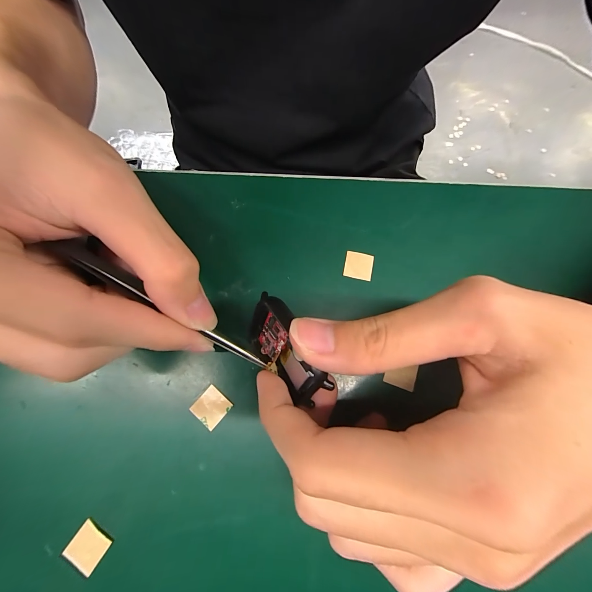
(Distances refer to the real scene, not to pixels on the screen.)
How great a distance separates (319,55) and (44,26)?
0.212 meters

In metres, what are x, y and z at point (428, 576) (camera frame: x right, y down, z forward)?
(0.047, 0.101, 0.094)

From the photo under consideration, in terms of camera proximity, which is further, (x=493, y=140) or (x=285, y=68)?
(x=493, y=140)

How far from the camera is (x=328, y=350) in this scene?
3.59 inches

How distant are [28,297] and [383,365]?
0.111m

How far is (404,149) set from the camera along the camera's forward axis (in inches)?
13.49

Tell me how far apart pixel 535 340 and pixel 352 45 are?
263 millimetres

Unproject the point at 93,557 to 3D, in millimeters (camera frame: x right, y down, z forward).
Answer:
(-86, 112, 112)

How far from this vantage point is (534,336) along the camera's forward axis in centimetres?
7.7

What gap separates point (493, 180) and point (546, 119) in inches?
15.70

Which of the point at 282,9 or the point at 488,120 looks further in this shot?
the point at 488,120

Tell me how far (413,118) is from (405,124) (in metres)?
0.016

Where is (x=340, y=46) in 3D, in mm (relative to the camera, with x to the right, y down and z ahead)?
(38, -211, 221)

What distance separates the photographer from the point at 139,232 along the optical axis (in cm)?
9.5

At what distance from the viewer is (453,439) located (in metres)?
0.066

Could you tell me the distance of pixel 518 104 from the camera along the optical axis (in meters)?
1.112

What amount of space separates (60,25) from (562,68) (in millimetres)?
1916

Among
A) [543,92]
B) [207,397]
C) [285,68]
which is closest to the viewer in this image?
[207,397]

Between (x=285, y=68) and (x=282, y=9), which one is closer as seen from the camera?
(x=282, y=9)

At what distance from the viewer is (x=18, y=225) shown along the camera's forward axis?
0.280 ft

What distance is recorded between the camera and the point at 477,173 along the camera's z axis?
105.5 centimetres

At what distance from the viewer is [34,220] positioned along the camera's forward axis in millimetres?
89

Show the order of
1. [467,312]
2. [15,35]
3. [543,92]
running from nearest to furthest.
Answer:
[467,312] < [15,35] < [543,92]
